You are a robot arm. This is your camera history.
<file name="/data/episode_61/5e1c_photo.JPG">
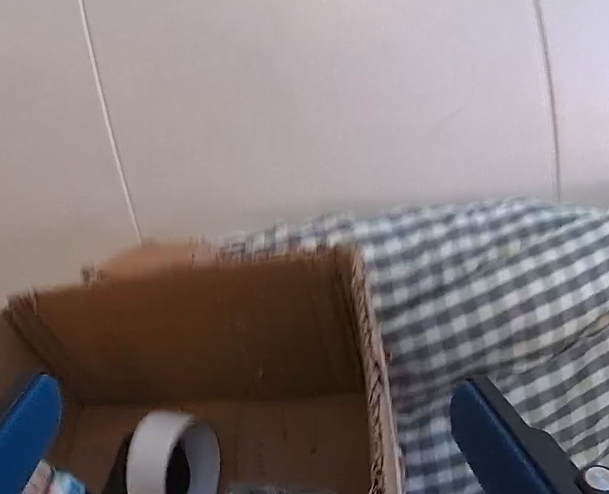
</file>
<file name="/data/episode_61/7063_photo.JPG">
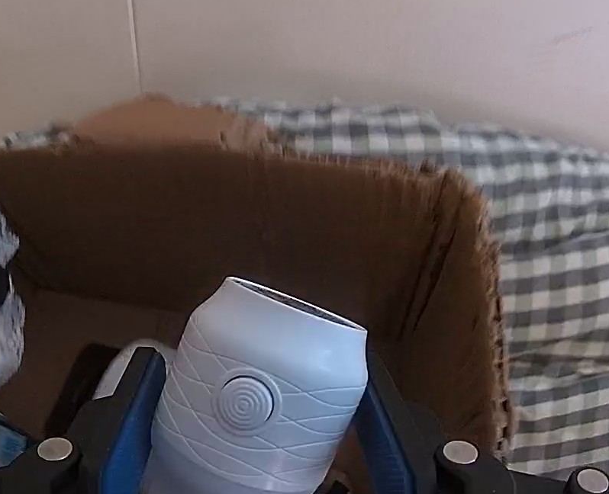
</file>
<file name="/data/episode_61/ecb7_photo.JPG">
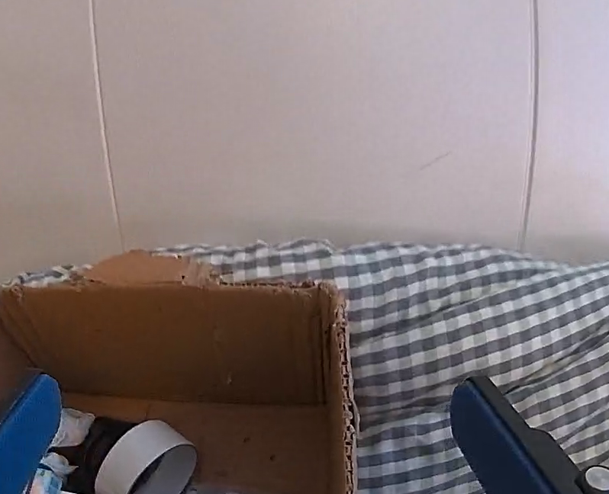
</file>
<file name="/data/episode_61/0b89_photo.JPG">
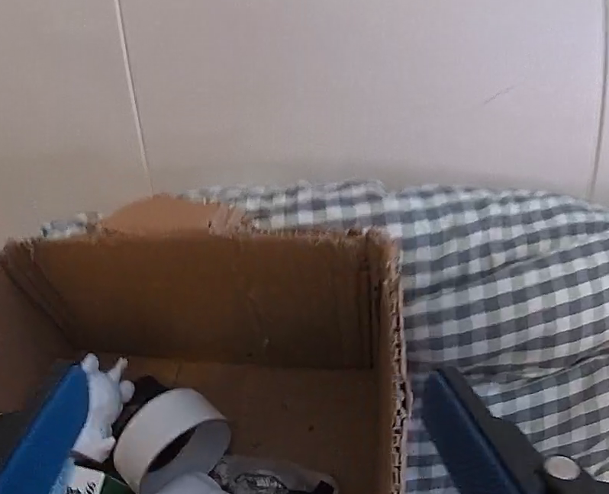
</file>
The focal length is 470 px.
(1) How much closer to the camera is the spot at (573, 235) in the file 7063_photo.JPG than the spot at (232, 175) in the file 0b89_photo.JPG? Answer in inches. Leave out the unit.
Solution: 6.2
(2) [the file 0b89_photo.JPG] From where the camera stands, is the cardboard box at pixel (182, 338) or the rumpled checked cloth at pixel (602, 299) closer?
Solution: rumpled checked cloth
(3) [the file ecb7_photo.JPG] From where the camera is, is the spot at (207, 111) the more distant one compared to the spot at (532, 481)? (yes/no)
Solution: Yes.
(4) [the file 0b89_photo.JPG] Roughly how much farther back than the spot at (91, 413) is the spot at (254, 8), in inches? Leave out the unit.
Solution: 2.0
